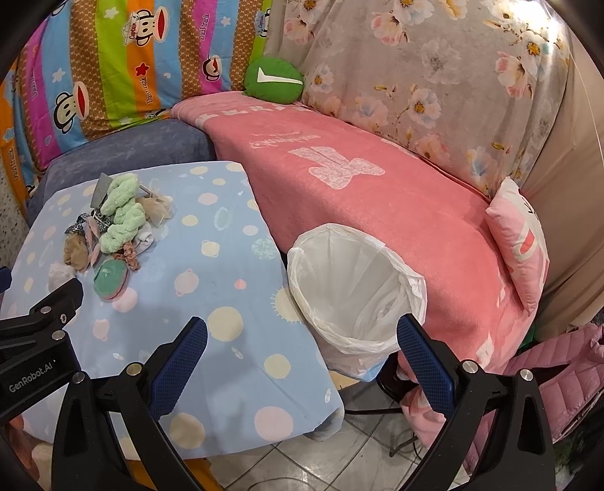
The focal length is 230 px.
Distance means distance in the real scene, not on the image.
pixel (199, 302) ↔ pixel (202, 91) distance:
1186 millimetres.
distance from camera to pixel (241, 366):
270 millimetres.
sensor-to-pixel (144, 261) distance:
338 millimetres.
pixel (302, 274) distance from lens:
462 millimetres.
